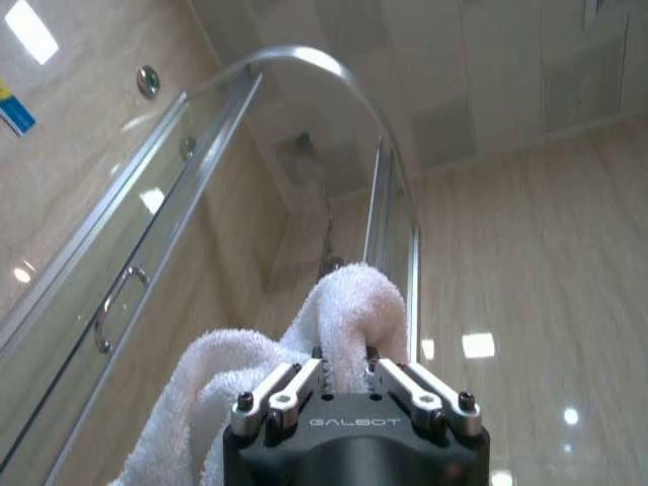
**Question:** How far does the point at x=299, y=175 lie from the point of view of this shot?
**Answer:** Looks like 1.81 m.

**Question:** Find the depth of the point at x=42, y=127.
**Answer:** Roughly 1.04 m from the viewpoint.

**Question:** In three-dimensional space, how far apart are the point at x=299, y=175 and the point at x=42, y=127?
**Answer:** ~1.08 m

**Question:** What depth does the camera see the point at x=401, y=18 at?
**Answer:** Maybe 1.52 m.

